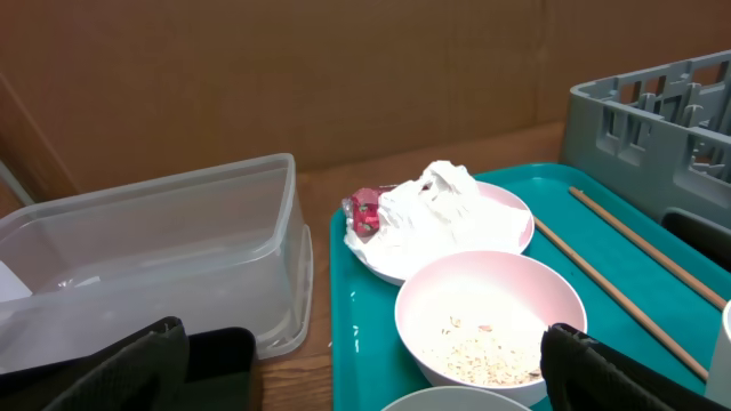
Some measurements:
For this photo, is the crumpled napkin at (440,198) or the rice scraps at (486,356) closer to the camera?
the rice scraps
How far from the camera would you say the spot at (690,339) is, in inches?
9.8 in
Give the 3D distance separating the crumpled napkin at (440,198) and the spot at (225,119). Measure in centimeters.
37.5 cm
